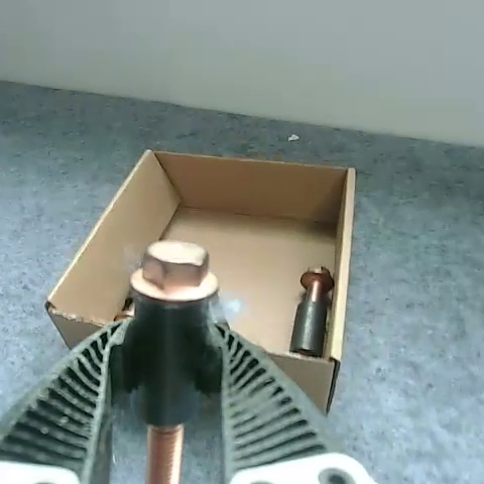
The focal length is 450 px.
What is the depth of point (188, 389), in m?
0.111
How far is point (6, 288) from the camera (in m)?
0.328
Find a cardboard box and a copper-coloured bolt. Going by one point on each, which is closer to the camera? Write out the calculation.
Cardboard box: pixel (269, 221), depth: about 34.8 cm
Copper-coloured bolt: pixel (317, 279), depth: about 28.0 cm
Compare the depths: 28.0 < 34.8
Answer: copper-coloured bolt
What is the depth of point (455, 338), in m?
0.260
